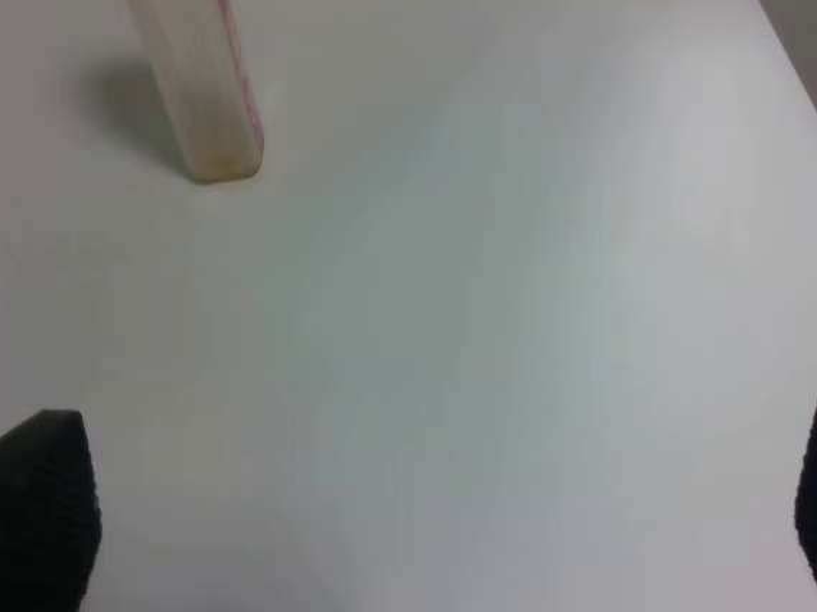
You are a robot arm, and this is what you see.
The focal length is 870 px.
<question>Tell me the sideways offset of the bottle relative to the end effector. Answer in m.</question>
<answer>0.11 to the left</answer>
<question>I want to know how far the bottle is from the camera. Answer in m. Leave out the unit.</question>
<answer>0.40</answer>
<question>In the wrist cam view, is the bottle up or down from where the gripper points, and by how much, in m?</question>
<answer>0.01 up</answer>
